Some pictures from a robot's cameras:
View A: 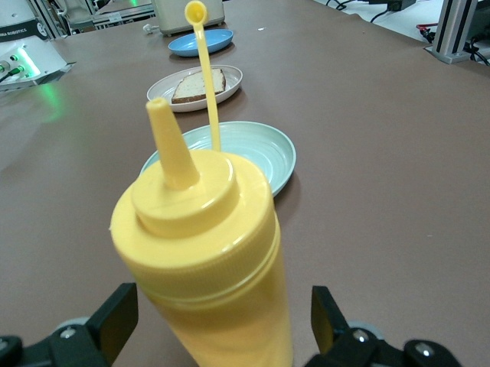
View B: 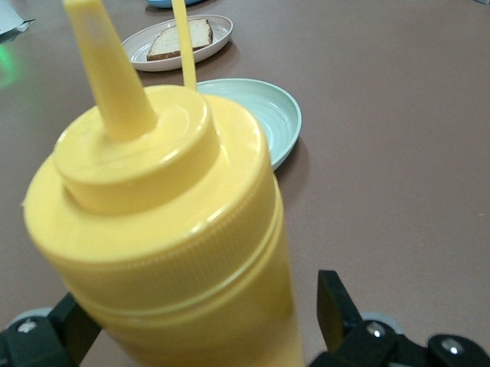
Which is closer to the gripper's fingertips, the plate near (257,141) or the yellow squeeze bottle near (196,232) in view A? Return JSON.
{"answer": "yellow squeeze bottle"}

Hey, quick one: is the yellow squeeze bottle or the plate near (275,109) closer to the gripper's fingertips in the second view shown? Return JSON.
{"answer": "yellow squeeze bottle"}

